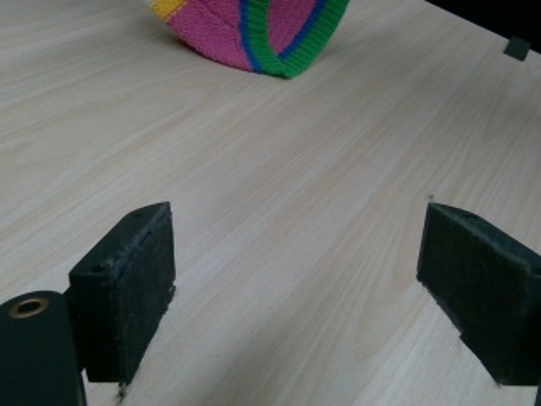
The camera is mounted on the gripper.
pixel 286,71 camera distance: 265 mm.
camera-to-pixel 311,24 distance: 267 mm.
measured depth of pixel 259,109: 242 mm.
which nearer pixel 274,312 vs pixel 399,158: Pixel 274,312.
pixel 379,75 depth value: 295 mm.
pixel 421,222 distance from lens: 206 mm.
Euclidean distance pixel 379,75 to pixel 399,158: 94 mm.
pixel 259,109 → pixel 311,24 length: 82 mm.
